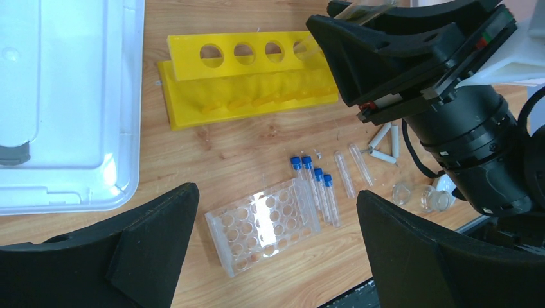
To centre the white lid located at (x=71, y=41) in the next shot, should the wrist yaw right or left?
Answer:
left
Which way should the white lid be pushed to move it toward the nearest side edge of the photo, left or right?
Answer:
left
